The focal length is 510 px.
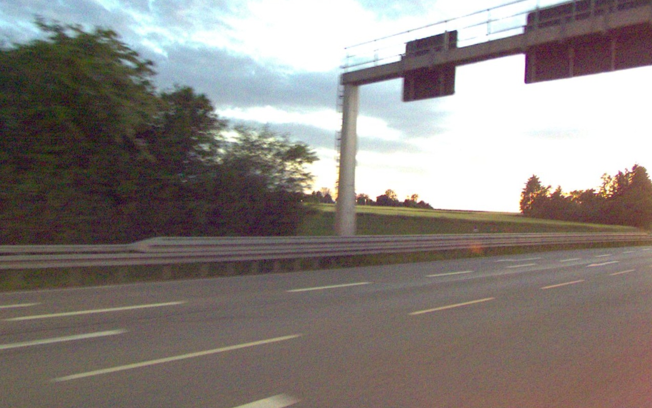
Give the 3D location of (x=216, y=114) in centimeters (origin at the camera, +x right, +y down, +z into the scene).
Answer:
(-471, -372, 2155)

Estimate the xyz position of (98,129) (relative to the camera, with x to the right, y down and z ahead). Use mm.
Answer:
(-7503, -2368, 16188)

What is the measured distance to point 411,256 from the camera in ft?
79.6

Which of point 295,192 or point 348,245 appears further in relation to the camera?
point 295,192

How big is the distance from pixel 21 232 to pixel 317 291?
9655 mm

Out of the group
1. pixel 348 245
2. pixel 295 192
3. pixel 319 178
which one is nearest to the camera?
pixel 348 245

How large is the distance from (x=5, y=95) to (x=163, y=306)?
9429 mm

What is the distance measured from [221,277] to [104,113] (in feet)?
19.9

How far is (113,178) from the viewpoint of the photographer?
16.9 m

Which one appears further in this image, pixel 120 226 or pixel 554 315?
pixel 120 226

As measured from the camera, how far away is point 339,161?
70.0 feet

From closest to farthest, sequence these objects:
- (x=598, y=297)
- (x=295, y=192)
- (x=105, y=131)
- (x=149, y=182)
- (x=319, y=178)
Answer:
(x=598, y=297) → (x=105, y=131) → (x=149, y=182) → (x=295, y=192) → (x=319, y=178)

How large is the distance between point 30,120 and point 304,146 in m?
11.5

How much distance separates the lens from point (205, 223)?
19299mm

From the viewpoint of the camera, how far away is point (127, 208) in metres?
16.8

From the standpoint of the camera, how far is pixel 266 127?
20.9 meters

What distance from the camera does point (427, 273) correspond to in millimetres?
16687

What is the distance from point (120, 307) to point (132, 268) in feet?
24.5

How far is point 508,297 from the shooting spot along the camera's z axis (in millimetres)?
11237

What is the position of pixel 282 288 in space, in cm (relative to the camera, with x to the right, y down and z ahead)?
(-102, 193, 1190)

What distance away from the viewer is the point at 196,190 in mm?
18909

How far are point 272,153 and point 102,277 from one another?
29.7 feet

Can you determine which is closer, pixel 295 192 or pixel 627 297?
pixel 627 297
